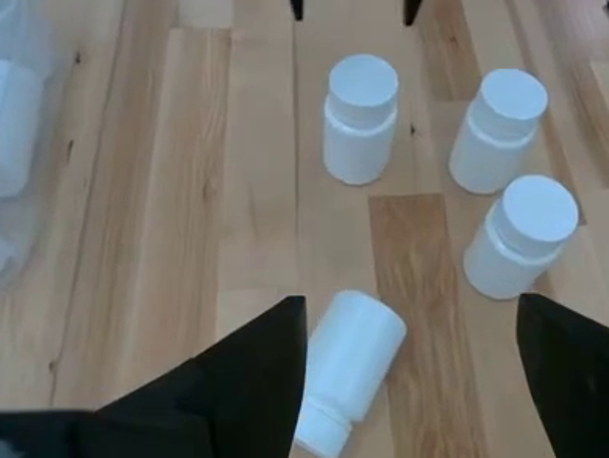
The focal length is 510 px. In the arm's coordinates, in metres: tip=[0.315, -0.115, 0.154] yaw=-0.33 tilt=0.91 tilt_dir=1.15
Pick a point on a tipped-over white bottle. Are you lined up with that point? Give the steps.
Tipped-over white bottle: pixel (341, 366)
Going straight down, the gripper lands at: (359, 441)
Gap right in the picture ~ -0.012 m
Gap up in the picture ~ 0.025 m
Picture right, in the arm's axes = (cos(yaw), sin(yaw)) = (cos(-0.33), sin(-0.33)) = (0.946, -0.324)
Picture up, in the arm's axes = (-sin(yaw), cos(yaw)) = (0.324, 0.946)
Move = gap right * picture right + gap up * picture up = -0.012 * (0.946, -0.324) + 0.025 * (0.324, 0.946) = (-0.003, 0.028) m
Target = tip + move = (0.315, -0.115) + (-0.003, 0.028) = (0.312, -0.087) m
Distance to move = sqrt((-0.003)**2 + 0.028**2) = 0.028 m
Lined up (within 0.02 m)? 0.028 >= 0.02, so no
